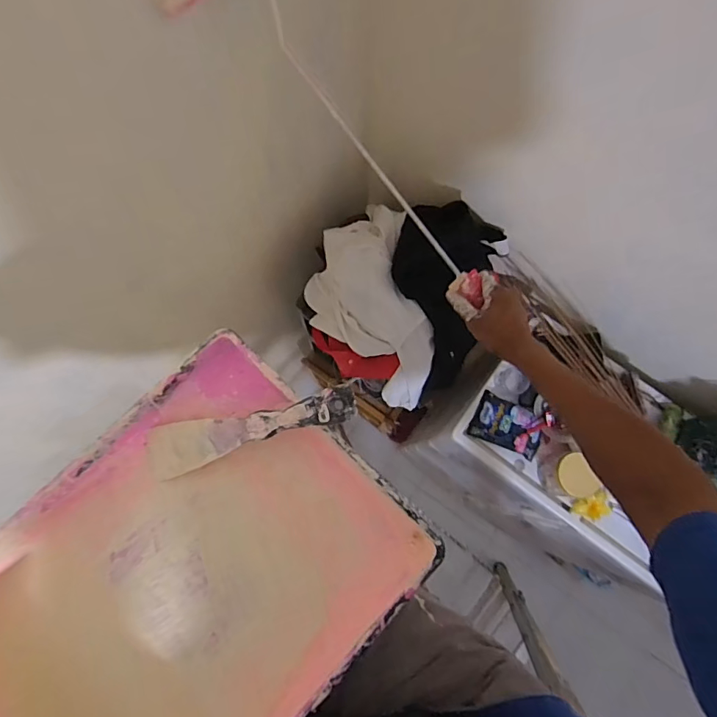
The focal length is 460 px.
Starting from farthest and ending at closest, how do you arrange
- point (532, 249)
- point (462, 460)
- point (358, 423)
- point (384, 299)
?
point (358, 423), point (462, 460), point (532, 249), point (384, 299)

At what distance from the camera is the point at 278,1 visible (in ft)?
2.113

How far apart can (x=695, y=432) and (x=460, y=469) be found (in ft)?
1.939

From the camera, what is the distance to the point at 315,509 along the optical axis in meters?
0.418

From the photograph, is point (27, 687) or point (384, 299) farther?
point (384, 299)

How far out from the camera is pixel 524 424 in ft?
3.407

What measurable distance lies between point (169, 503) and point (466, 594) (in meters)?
2.294

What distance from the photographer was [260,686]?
0.377m

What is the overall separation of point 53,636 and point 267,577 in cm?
21.1

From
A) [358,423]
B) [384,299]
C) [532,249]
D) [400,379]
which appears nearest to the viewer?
[384,299]

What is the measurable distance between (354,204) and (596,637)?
196.6 cm

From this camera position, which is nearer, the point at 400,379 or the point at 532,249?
the point at 532,249

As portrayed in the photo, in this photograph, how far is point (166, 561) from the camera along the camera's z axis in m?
0.414

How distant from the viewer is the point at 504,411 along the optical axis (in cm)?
104.4

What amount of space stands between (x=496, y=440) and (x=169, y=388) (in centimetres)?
79.7

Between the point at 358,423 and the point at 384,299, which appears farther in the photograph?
the point at 358,423

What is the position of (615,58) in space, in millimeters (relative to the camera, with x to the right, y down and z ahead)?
(365, -427, 659)

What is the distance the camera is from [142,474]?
0.432 m

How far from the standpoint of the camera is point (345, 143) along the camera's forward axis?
3.203 feet

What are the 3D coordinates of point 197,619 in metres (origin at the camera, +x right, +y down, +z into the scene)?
(-0.139, 0.226, 0.400)

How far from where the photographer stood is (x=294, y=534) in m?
0.416

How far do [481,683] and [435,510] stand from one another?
1902mm

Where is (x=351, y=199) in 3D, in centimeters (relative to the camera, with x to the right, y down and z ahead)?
(-1.7, -39.4, 114.9)
